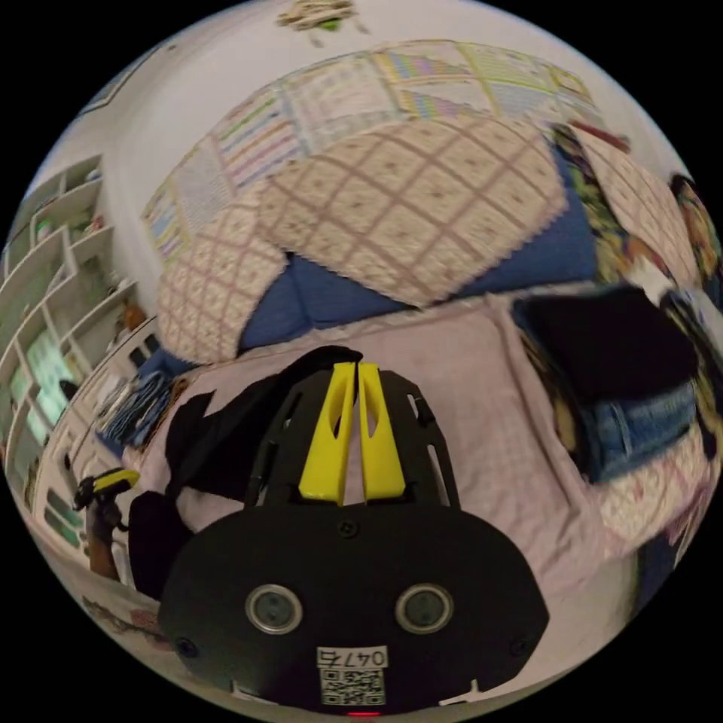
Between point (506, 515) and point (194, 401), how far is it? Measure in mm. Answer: 915 mm.
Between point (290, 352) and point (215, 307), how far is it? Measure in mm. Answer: 399 mm.
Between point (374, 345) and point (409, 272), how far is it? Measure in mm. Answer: 208 mm.
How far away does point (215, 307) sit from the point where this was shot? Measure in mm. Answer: 701 mm.
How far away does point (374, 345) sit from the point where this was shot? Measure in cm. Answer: 52.5 cm.
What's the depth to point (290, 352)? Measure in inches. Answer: 25.9 in.
